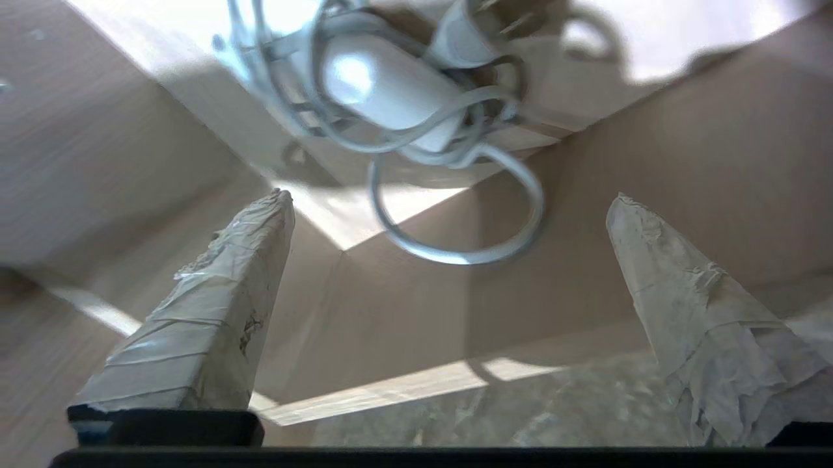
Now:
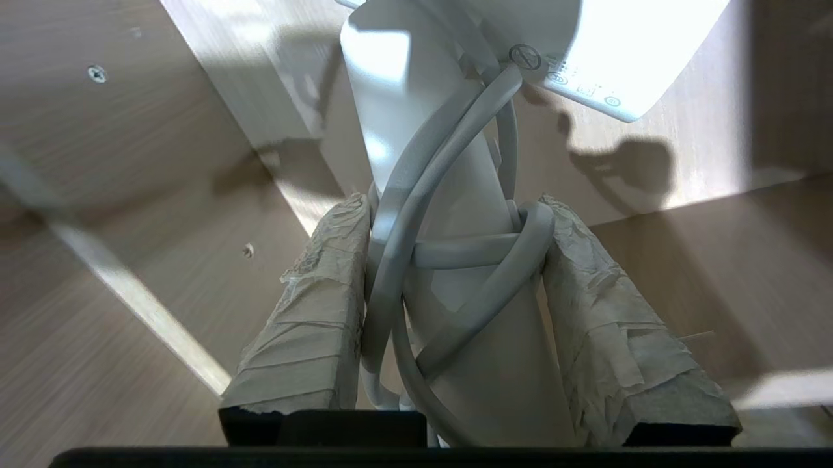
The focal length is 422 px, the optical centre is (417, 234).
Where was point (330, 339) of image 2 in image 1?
on the gripper
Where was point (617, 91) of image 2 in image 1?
out of view
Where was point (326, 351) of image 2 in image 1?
on the gripper
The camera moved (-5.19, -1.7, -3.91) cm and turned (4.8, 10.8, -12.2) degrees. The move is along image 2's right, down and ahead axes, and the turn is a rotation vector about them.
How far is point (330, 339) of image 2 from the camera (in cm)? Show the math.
In image 1: it moves with the camera, so can't triangulate
Depth ≈ 8.1 cm
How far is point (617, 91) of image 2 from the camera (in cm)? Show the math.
In image 1: out of view, so can't triangulate
Depth ≈ 10.8 cm
